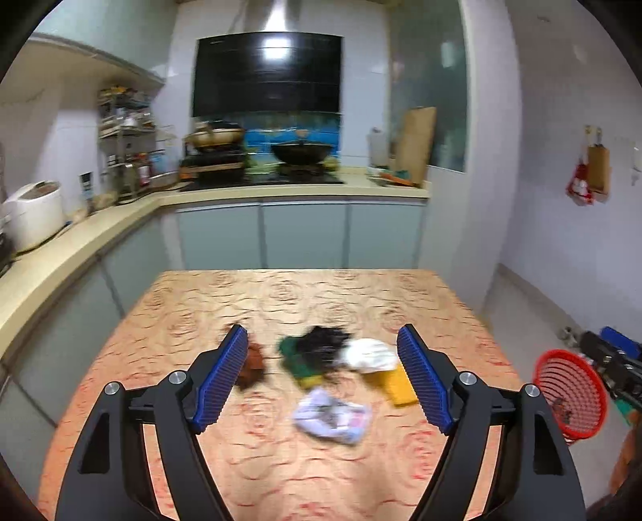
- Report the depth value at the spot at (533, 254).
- 62.3 inches
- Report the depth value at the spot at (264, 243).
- 40.1 inches
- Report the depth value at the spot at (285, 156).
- 41.9 inches
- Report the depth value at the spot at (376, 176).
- 49.6 inches
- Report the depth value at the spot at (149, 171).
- 40.1 inches
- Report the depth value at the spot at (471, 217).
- 32.7 inches
